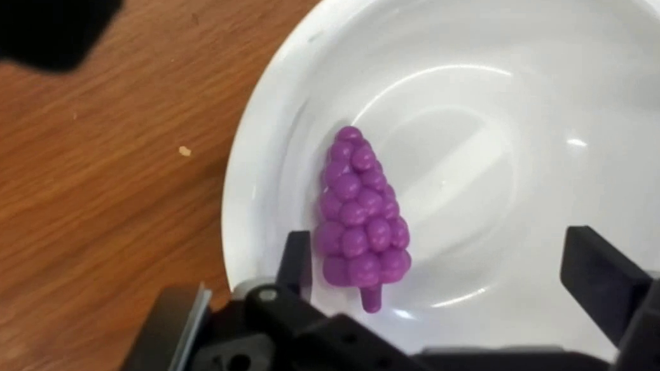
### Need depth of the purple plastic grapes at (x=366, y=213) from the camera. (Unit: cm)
Approximately 20.9 centimeters.

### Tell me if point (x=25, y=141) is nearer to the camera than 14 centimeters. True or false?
False

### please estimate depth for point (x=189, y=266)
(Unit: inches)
It's 9.5 inches away.

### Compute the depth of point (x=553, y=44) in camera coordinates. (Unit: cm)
I'd say 20.7 centimeters.

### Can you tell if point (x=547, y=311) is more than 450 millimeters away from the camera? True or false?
False

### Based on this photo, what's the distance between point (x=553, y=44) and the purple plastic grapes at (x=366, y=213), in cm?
Roughly 11.4 centimeters.

